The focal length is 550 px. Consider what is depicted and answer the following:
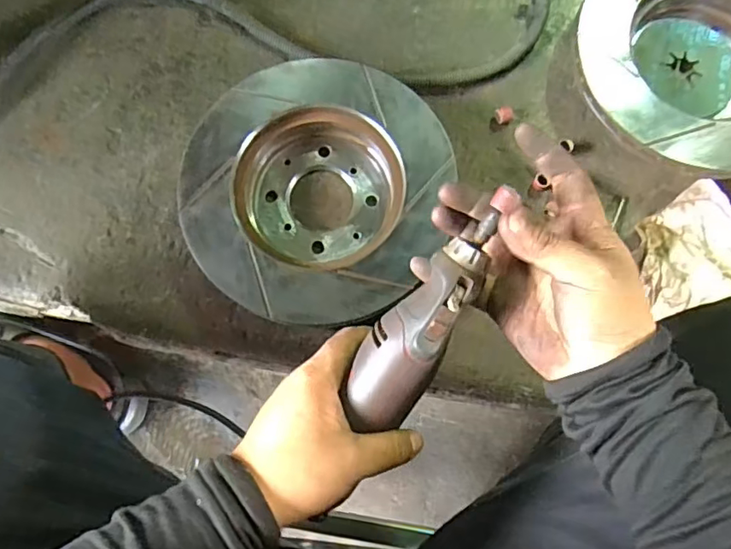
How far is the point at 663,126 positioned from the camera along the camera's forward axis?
0.531m

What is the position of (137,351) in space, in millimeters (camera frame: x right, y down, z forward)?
(-308, 104, 747)

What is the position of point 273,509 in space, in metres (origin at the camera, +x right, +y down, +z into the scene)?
(-0.047, 0.120, 0.283)

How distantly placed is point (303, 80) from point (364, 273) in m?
0.197

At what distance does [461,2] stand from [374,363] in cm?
46.5

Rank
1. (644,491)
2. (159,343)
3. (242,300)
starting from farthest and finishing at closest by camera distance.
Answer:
(159,343)
(242,300)
(644,491)

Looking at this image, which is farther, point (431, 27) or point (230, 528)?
point (431, 27)

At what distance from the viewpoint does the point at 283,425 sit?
0.305 metres

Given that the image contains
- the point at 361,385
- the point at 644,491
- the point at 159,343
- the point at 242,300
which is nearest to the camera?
the point at 644,491

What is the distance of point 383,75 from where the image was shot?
0.531 metres

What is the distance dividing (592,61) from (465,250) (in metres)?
0.355

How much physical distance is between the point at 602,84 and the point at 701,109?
116 millimetres

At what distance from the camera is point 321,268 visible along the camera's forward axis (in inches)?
19.70

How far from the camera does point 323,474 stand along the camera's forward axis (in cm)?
29.1

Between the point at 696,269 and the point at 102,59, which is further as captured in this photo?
the point at 102,59

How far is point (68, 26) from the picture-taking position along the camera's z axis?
59.2cm

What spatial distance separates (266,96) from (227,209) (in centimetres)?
11.8

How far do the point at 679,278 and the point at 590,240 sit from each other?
0.280 meters

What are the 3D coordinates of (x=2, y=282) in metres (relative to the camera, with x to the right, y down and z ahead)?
(-0.365, 0.008, 0.556)

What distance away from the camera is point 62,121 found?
0.574 meters

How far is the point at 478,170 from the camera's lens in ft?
1.834

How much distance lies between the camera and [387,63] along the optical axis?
588 millimetres

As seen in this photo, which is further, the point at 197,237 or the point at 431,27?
the point at 431,27
